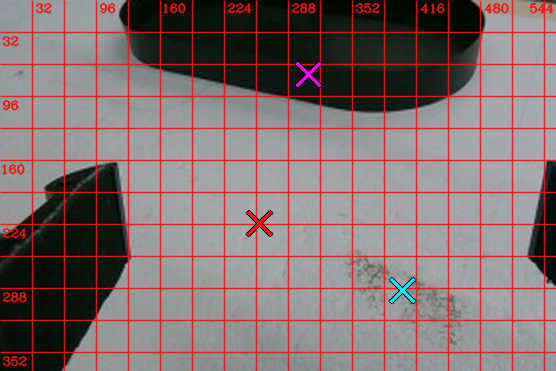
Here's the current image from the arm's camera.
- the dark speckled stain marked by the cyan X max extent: 46 mm
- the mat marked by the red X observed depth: 213 mm
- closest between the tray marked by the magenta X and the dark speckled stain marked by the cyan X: the dark speckled stain
